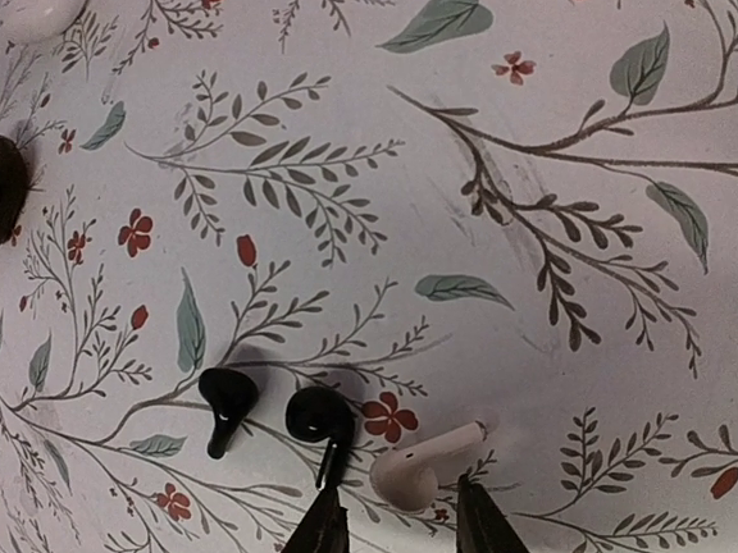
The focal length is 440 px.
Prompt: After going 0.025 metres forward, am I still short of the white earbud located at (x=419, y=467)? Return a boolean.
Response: False

